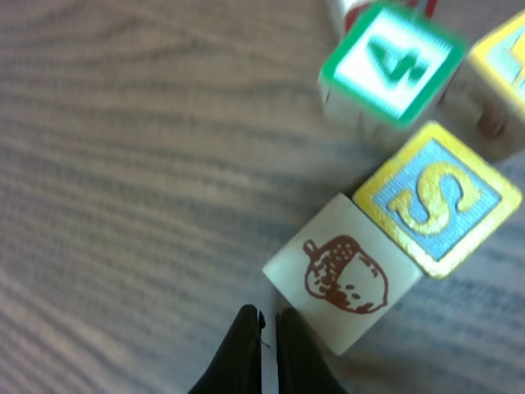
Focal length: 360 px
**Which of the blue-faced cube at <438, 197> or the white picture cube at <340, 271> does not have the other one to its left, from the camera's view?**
the white picture cube

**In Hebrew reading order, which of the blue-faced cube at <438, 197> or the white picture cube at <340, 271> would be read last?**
the white picture cube

